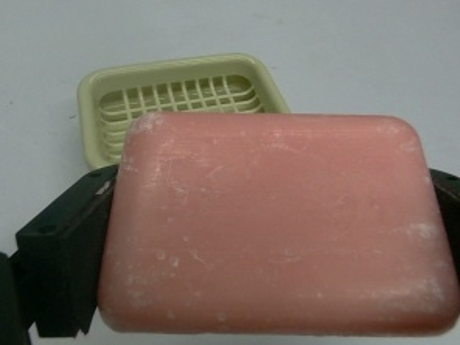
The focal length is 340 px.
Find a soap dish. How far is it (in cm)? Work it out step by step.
Pixel: (176, 100)
Opposite edges: (79, 125), (267, 69)
Size in pixels = √((267 - 79)² + (125 - 69)²) = 196 px
Actual size ≈ 12.3 cm
Distance = focal length · actual size / size in pixels = 340 · 12.3 / 196 = 21.3 cm
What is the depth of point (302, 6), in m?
0.34
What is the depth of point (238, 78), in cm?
24.0
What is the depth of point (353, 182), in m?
0.08
